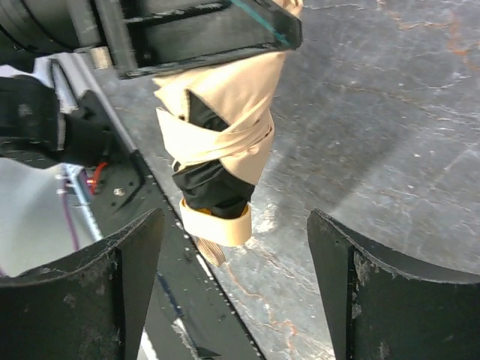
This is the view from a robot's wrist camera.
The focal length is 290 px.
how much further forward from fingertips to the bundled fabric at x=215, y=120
The along-axis distance from the fingertips to the bundled fabric at x=215, y=120 works out to 1.6 inches.

